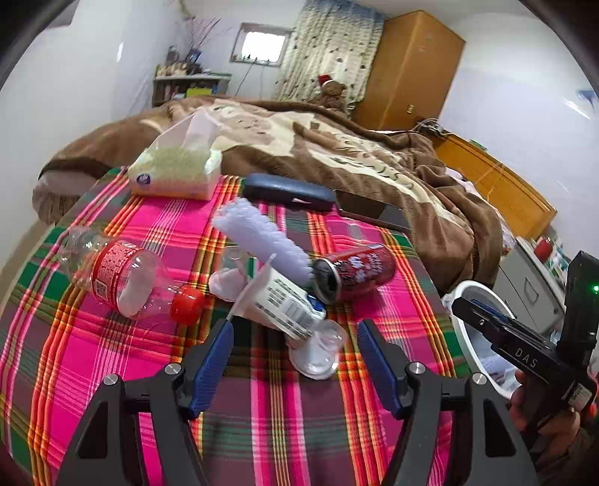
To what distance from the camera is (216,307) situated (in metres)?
0.200

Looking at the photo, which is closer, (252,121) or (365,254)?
(365,254)

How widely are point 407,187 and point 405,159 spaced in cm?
64.4

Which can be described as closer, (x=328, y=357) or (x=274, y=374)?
(x=274, y=374)

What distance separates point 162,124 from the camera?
557mm

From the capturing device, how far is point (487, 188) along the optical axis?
1031 millimetres

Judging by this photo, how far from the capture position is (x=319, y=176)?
543mm

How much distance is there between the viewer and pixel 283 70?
1.771 meters

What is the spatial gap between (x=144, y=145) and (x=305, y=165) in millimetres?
418

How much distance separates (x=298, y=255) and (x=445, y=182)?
1071mm

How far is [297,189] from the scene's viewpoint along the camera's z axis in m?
0.349

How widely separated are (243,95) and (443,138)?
6.589 feet

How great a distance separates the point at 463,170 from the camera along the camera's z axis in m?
1.228

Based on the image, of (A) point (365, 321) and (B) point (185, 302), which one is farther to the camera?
(B) point (185, 302)

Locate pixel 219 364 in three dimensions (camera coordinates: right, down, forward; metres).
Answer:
(-0.034, 0.044, 0.089)

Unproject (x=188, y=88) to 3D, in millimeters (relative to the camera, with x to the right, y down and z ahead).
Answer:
(-1047, -1685, 1561)

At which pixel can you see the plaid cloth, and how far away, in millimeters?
(112, 359), 131 millimeters

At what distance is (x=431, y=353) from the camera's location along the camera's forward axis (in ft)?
0.717
